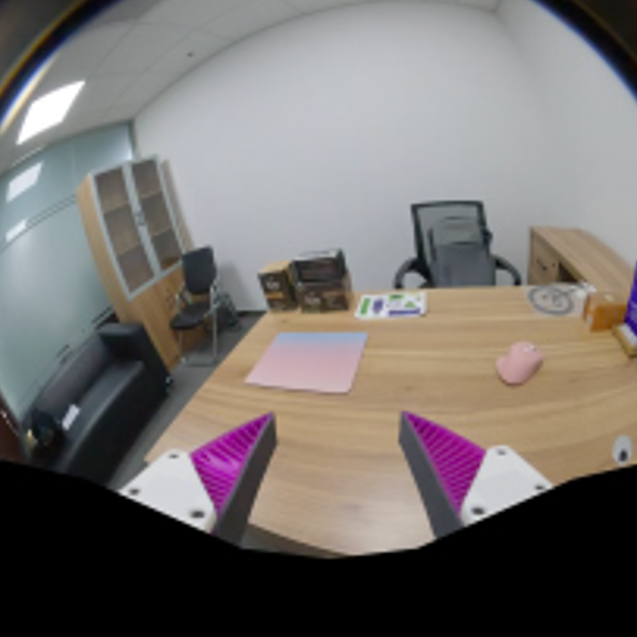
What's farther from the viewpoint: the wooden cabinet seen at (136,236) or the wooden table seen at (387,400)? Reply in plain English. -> The wooden cabinet sits farther back.
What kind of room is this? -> It looks like an office.
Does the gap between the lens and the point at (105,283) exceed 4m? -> no
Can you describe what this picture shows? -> A two-fingered gripper is held over a wooden desk with a mouse, a mat and some boxes on it, with chairs, a sofa and cabinets around the room.
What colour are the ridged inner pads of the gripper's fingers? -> Bright magenta
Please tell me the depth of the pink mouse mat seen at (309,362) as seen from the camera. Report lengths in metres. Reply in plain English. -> Looks like 0.639m.
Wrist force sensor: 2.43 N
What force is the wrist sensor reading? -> The wrist force sensor reads 2.43 N.
